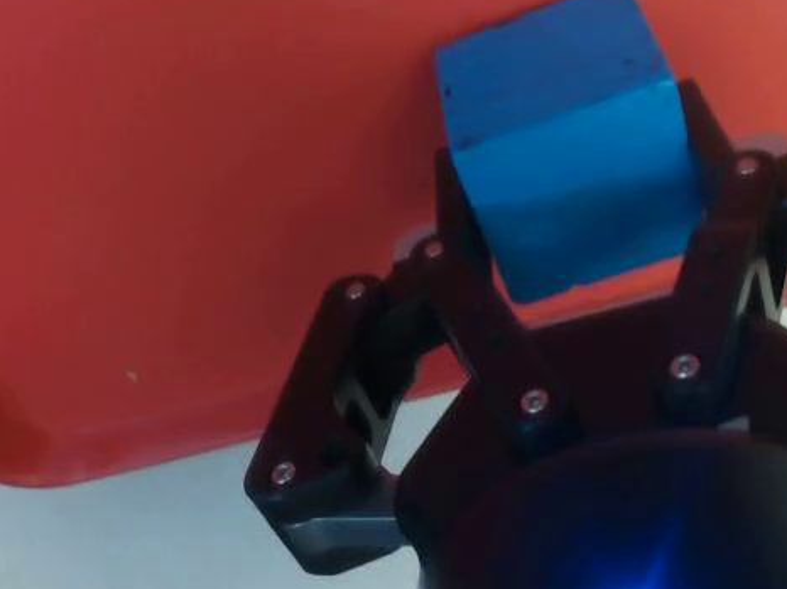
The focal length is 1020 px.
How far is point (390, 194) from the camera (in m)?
0.29
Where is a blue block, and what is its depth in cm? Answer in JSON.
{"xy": [571, 166], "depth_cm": 20.5}
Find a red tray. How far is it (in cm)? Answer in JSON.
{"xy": [142, 124], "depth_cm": 27.7}
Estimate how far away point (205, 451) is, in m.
0.35
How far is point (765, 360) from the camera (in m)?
0.14
